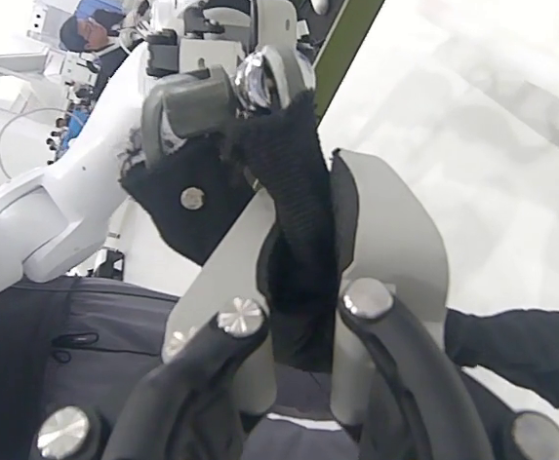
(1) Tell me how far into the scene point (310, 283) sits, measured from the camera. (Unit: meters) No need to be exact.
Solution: 0.12 meters
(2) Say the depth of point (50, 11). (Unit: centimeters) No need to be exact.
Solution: 523 centimeters
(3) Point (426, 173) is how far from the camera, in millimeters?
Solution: 420 millimeters
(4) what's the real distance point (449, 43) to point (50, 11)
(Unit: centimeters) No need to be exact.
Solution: 601 centimeters
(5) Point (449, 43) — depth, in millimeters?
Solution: 428 millimeters
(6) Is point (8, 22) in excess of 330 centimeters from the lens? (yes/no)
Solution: yes
